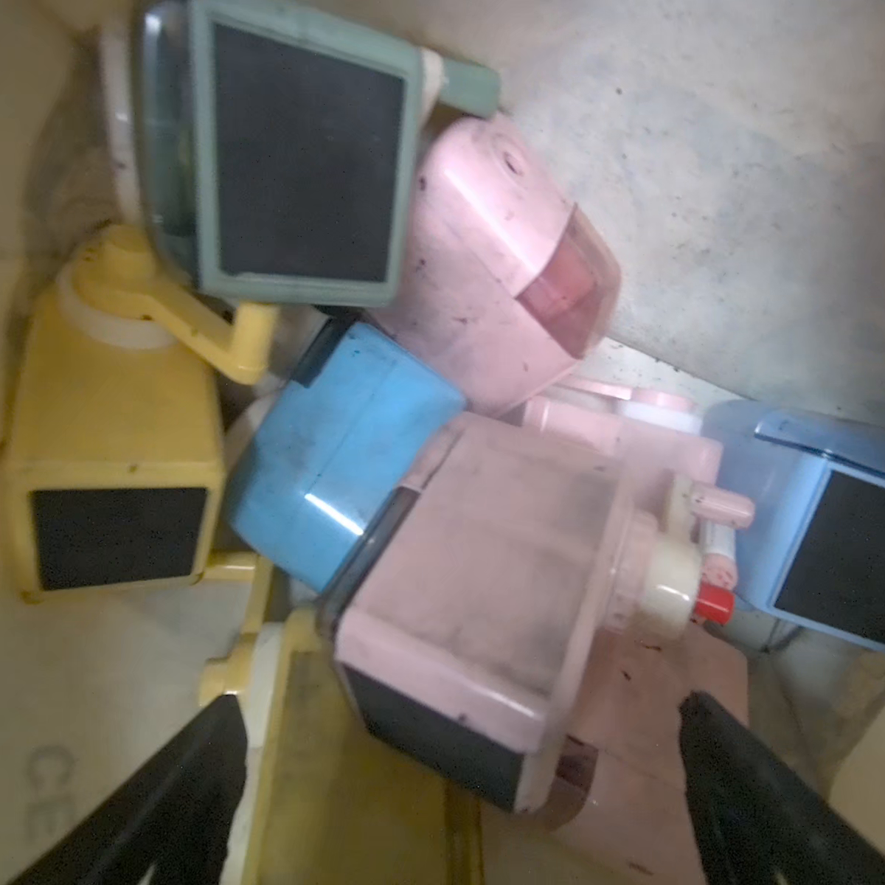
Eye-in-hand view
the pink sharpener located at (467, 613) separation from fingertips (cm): 2
